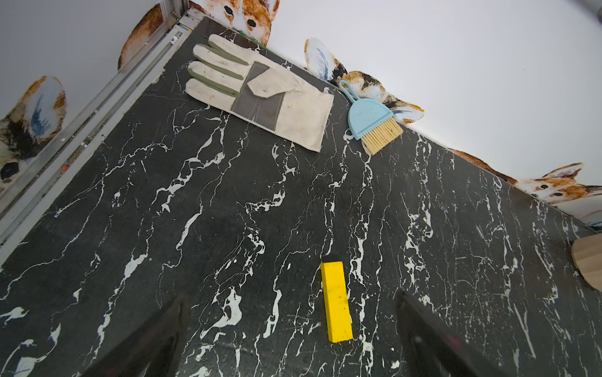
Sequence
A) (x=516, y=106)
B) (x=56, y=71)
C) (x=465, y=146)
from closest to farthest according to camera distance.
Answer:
(x=56, y=71)
(x=516, y=106)
(x=465, y=146)

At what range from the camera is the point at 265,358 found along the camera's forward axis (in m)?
0.253

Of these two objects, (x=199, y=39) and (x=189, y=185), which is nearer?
(x=189, y=185)

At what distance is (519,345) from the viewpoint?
36.5 cm

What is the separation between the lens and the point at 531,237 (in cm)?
46.5

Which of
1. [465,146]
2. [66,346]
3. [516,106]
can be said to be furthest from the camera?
[465,146]

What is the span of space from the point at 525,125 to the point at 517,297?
1.022ft

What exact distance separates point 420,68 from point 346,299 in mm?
399

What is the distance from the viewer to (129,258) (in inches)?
9.70

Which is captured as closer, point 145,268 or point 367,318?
point 145,268

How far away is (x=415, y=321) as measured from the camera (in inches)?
3.30

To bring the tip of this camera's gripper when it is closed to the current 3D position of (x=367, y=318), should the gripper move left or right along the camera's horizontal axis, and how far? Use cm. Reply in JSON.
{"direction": "right", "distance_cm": 10.5}

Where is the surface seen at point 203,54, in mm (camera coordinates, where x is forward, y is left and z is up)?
(358, 155, 206)

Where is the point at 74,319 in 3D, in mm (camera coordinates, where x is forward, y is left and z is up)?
(217, 228, -131)

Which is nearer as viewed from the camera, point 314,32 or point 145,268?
point 145,268

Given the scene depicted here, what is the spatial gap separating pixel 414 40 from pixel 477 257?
391mm

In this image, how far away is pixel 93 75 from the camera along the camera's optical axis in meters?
0.320

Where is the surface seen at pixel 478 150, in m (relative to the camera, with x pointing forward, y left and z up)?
(0.493, -0.433, 0.073)

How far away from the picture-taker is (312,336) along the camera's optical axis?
275 millimetres

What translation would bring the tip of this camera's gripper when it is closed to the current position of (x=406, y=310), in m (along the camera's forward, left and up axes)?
(-0.004, -0.049, -0.001)

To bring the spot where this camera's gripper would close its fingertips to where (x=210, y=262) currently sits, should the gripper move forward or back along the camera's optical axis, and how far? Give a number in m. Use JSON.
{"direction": "forward", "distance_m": 0.174}

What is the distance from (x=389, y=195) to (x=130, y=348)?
39.7 centimetres

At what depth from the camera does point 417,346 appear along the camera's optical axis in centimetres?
8.3

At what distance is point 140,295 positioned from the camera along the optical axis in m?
0.238

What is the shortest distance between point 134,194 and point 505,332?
24.58 inches

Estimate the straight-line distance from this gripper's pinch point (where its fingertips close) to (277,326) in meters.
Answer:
0.211

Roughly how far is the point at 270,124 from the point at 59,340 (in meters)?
0.343
